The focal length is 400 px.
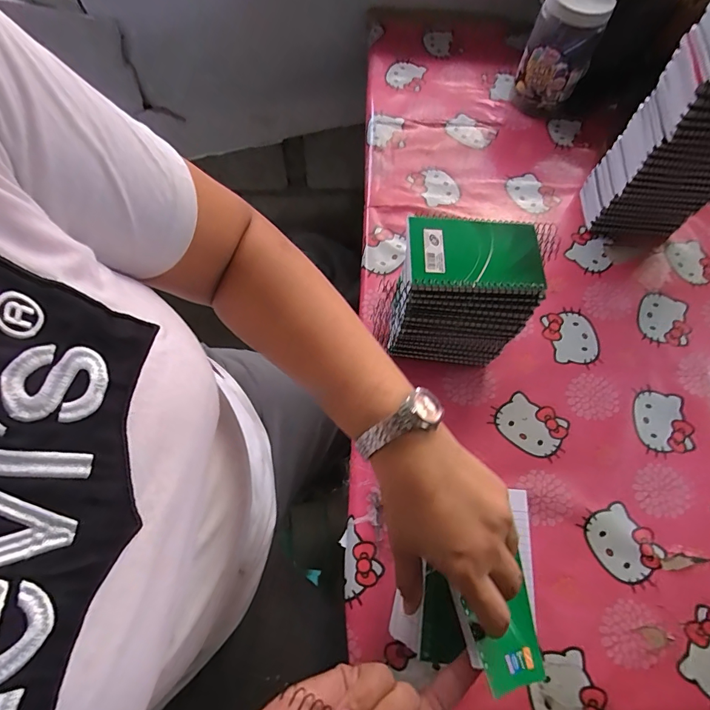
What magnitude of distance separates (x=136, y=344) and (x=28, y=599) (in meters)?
0.12

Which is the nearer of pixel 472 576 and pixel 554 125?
pixel 472 576

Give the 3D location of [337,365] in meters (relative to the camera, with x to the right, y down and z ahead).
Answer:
(-0.011, 0.008, 0.281)

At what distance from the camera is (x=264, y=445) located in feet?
1.49

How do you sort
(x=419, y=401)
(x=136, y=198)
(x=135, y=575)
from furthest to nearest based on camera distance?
(x=419, y=401), (x=136, y=198), (x=135, y=575)

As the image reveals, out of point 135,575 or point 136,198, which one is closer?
point 135,575

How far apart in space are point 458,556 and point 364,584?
214 millimetres

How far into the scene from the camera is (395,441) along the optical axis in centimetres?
26.0

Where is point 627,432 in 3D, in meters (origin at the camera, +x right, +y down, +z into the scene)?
(0.343, 0.099, 0.493)

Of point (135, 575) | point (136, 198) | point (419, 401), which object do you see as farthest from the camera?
point (419, 401)

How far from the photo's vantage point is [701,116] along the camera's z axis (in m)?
0.45

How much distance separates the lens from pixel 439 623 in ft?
0.98

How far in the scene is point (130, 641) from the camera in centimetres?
18.7

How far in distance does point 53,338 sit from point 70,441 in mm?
46

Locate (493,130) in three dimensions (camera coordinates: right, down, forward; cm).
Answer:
(24.0, -38.2, 70.2)

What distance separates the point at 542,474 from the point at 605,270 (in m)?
0.33

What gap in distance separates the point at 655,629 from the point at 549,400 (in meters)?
0.26

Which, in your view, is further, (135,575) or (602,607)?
(602,607)

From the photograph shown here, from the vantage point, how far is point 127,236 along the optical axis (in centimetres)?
24.2

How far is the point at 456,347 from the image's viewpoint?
19.01 inches

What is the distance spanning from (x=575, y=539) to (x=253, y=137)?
106.6cm

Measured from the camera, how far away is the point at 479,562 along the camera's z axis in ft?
0.80

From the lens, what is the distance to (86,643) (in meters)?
0.17
